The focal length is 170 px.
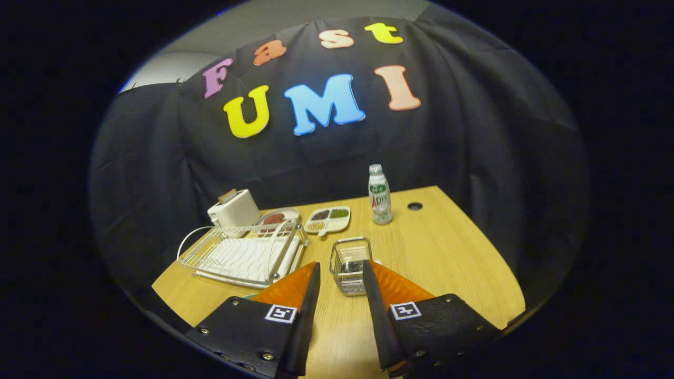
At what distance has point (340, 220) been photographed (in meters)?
0.582

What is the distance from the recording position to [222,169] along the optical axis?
85.7cm

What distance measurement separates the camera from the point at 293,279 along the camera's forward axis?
0.109 meters

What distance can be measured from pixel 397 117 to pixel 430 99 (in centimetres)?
21.4

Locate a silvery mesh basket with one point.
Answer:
[350, 263]

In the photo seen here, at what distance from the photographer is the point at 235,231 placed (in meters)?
0.564

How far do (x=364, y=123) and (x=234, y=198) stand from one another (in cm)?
68.1

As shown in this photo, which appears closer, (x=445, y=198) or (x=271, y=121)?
(x=445, y=198)

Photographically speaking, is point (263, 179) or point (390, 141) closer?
point (390, 141)

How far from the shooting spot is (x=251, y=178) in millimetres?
880

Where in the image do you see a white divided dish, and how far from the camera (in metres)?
[328, 219], 0.607 metres

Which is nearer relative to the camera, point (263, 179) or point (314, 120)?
point (314, 120)

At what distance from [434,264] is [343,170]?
631 mm

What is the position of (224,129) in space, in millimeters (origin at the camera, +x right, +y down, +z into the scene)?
(-694, -454, 765)

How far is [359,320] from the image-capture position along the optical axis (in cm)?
22.0

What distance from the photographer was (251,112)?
0.734 m

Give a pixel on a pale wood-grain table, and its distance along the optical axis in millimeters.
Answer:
(447,247), 348 millimeters

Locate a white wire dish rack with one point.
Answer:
[244, 253]

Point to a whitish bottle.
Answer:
(380, 195)

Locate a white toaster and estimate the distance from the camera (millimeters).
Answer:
[235, 209], 596 millimeters

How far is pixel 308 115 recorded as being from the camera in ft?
2.396

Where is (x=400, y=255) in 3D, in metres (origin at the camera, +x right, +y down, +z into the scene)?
(0.140, 0.161, 0.375)

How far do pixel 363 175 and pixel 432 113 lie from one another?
0.501 meters
